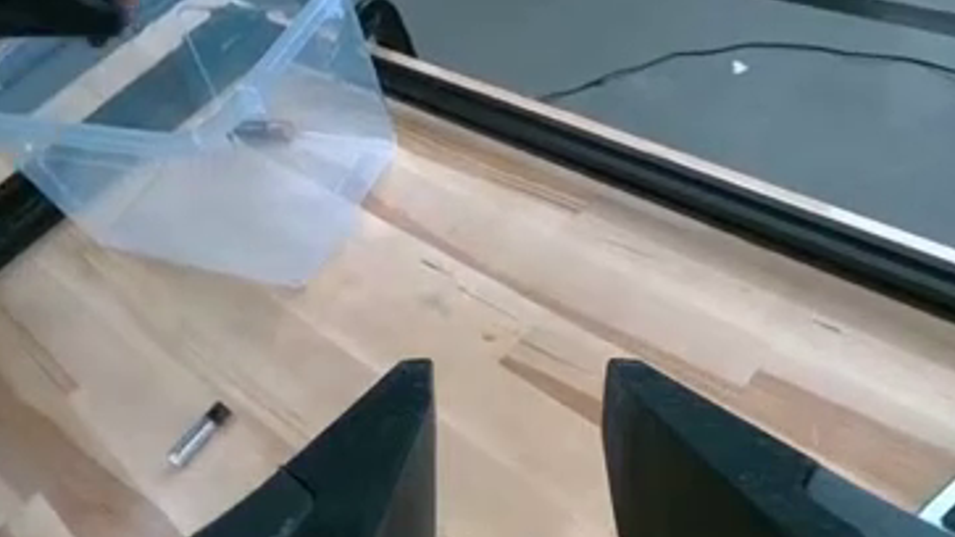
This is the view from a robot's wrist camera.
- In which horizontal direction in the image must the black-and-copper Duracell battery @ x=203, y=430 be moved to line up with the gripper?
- Right.
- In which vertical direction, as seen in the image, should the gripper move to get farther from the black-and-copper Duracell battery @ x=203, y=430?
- Up.
